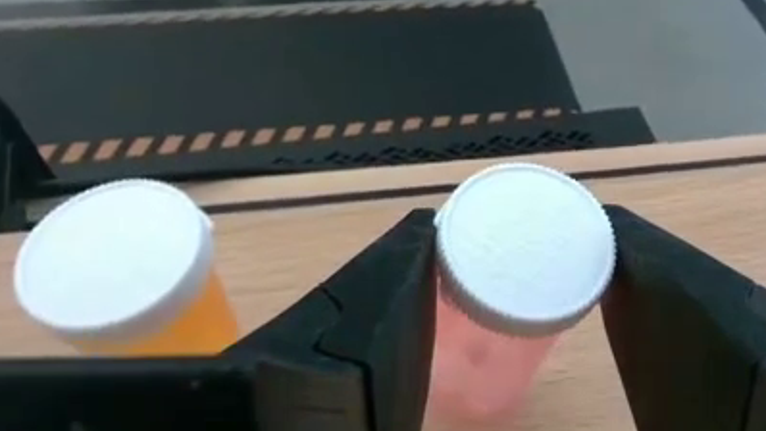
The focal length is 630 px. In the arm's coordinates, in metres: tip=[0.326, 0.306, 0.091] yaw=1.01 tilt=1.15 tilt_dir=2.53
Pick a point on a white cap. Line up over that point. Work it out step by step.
White cap: at (522, 226)
Spot straight below the gripper: (516, 235)
Gap right in the image: about -0.003 m
Gap up in the image: about -0.011 m
Image right, in the arm's axes = (cos(yaw), sin(yaw)) = (cos(1.01), sin(1.01)) = (0.532, 0.847)
Image up, in the arm's axes = (-sin(yaw), cos(yaw)) = (-0.847, 0.532)
Move = gap right * image right + gap up * image up = -0.003 * (0.532, 0.847) + (-0.011) * (-0.847, 0.532) = (0.008, -0.008) m
Target = tip + move = (0.326, 0.306) + (0.008, -0.008) = (0.334, 0.298) m
Distance to move = sqrt(0.008^2 + (-0.008)^2) = 0.011 m
Lined up before the move (within 0.02 m)? 0.011 < 0.02, so yes
